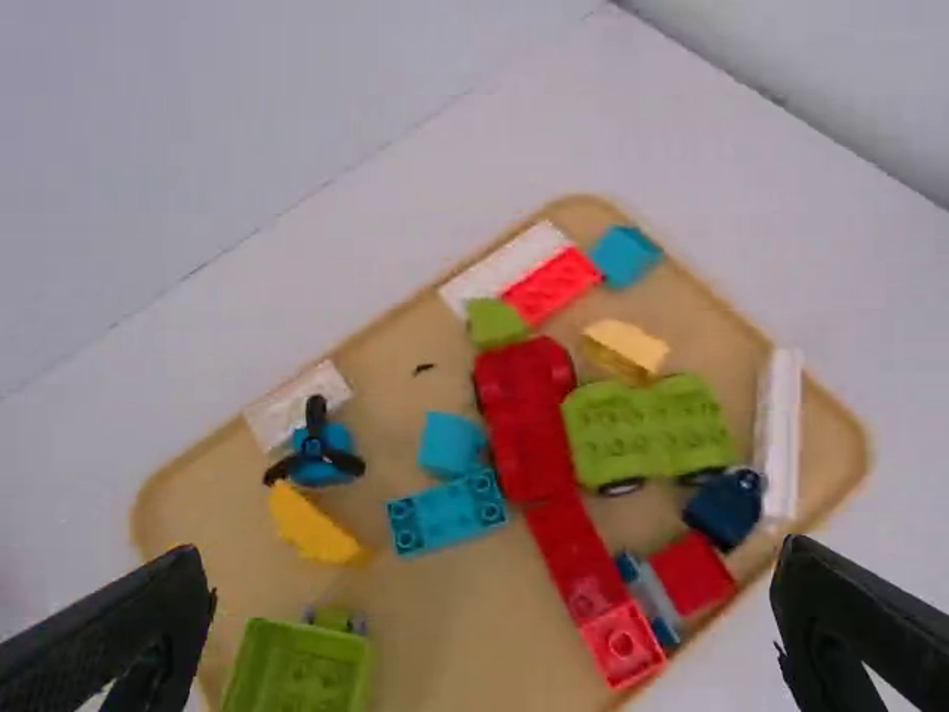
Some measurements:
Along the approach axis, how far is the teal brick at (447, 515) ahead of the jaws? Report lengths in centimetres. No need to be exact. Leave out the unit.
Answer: 18
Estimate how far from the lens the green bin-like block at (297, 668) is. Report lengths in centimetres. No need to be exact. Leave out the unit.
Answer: 29
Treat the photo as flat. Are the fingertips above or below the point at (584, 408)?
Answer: below
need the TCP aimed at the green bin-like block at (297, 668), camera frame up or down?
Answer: down
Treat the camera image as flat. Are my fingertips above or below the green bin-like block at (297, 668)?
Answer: above
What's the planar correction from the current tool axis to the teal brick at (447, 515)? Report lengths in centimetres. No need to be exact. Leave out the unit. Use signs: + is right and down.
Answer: [-2, 15]
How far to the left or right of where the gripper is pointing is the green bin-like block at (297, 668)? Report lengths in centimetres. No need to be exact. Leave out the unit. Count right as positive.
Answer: -10
